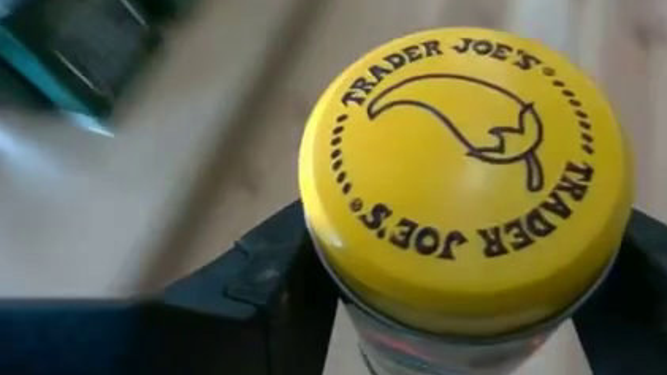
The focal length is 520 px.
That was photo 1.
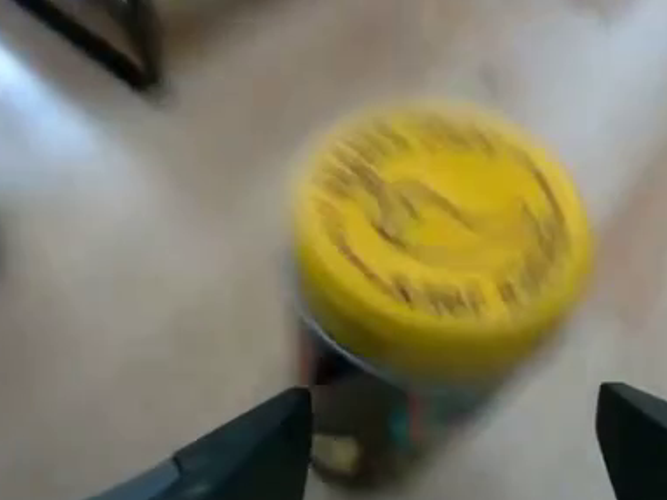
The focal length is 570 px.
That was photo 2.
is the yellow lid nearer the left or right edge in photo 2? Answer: right
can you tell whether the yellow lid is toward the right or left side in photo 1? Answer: right
